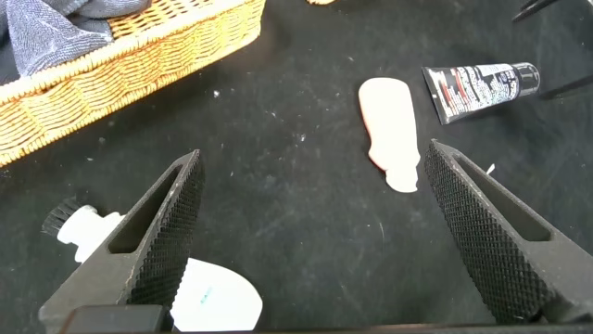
Query: the depth at the spot at pixel (449, 118)?
[a] 0.646 m
[b] 0.096 m
[c] 0.181 m
[d] 0.342 m
Result: [d] 0.342 m
Query: how far the spot at pixel (472, 288) from the spot at pixel (207, 163)
[a] 0.271 m
[b] 0.134 m
[c] 0.033 m
[d] 0.066 m
Result: [a] 0.271 m
Query: Camera distance of the spot at pixel (488, 165)?
[a] 0.344 m
[b] 0.240 m
Result: [a] 0.344 m
